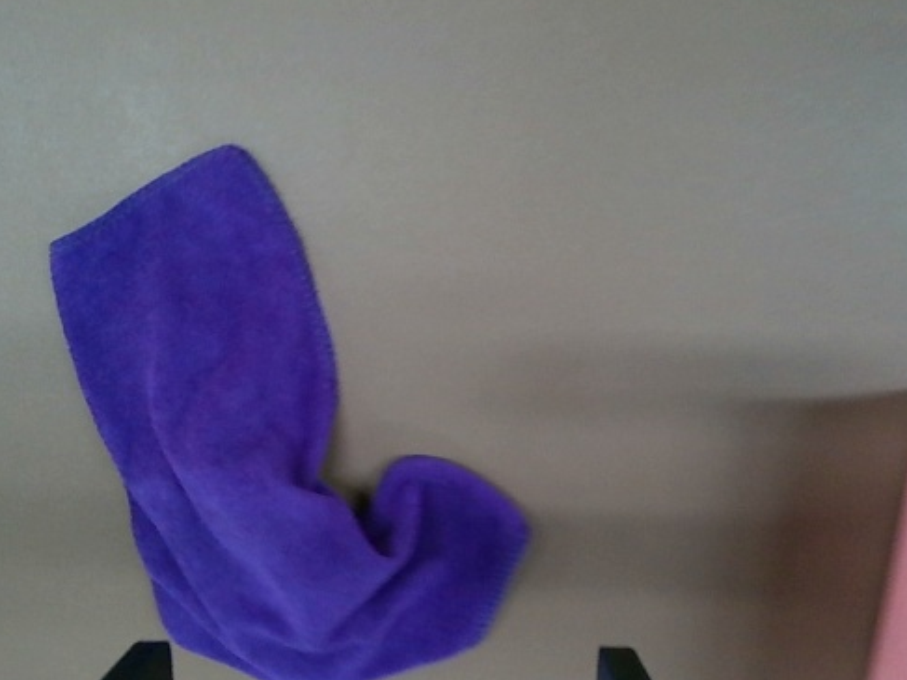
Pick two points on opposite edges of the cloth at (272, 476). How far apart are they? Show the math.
True size: about 24.5 cm
Edges: (83, 227), (414, 664)
Size in pixels = sqrt((414 - 83)^2 + (664 - 227)^2) = 548 px
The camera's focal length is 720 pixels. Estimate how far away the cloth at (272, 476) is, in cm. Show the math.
Distance from the camera = focal length * true size / size in pixels = 720 * 24.5 / 548 = 32.2 cm
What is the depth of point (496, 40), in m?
0.29
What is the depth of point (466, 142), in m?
0.30
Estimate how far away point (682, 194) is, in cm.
29.7
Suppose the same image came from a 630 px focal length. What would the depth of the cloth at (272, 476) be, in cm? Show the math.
Distance from the camera = focal length * true size / size in pixels = 630 * 24.5 / 548 = 28.2 cm
